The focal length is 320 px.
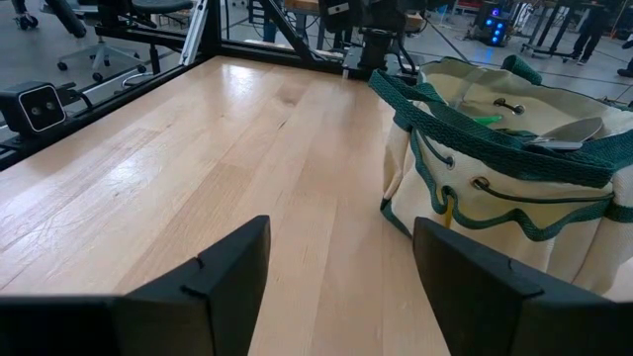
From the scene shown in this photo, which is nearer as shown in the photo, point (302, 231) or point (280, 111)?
point (302, 231)

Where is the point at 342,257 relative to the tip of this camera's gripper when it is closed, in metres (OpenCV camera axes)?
(0.012, 0.048, 0.155)

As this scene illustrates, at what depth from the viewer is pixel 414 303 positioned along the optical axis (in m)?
0.236

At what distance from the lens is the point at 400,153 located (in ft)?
0.845

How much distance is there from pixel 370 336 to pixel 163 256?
0.533ft

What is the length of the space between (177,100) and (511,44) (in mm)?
5487

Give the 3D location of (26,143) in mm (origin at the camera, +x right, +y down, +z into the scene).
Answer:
(-305, -34, 335)

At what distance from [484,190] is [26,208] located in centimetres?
35.1

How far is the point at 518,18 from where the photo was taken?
4.508 m

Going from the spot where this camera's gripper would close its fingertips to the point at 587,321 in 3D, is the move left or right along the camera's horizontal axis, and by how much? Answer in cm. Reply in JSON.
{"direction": "right", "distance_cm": 2.9}

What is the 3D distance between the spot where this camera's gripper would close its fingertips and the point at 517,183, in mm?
110

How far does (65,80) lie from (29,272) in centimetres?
281.9

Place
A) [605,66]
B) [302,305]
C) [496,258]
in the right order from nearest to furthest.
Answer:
[496,258] < [302,305] < [605,66]

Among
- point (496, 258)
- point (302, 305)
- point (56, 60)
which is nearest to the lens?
point (496, 258)

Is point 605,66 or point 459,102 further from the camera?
point 605,66

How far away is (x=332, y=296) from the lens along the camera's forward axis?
0.233 m

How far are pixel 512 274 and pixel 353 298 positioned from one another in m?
0.180

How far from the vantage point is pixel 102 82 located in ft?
8.037

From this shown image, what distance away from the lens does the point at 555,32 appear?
4.409 m

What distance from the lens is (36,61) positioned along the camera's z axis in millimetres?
2580

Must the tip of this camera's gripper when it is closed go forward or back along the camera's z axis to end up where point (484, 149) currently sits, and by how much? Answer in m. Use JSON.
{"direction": "forward", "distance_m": 0.047}

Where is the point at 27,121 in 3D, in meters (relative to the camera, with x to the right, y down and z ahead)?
(-0.300, -0.058, 0.331)

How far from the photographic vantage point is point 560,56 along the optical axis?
458.2cm

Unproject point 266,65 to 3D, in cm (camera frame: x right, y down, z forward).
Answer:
(-10.2, -23.4, 67.7)

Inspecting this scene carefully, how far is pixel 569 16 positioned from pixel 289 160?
18.592ft

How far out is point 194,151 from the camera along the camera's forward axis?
37.1cm

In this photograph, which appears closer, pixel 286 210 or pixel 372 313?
pixel 372 313
